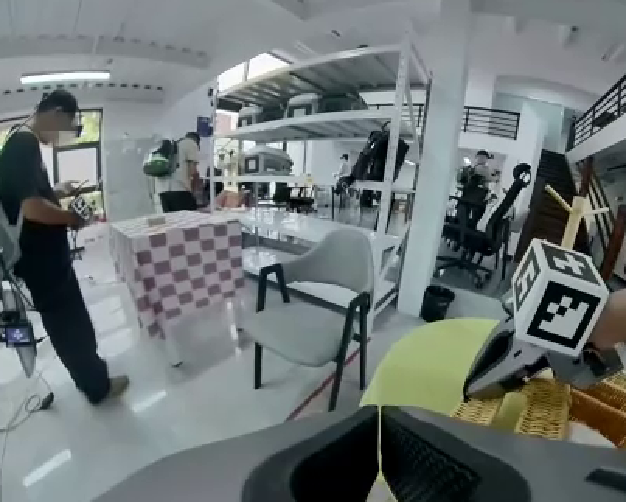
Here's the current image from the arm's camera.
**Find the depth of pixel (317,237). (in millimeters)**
1749 millimeters

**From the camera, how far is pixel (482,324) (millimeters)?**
463 millimeters

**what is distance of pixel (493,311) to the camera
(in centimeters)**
149.0 centimeters

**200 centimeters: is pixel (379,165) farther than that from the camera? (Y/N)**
N

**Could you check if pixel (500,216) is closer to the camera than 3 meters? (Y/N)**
Y

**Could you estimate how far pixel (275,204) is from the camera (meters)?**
3.333 meters

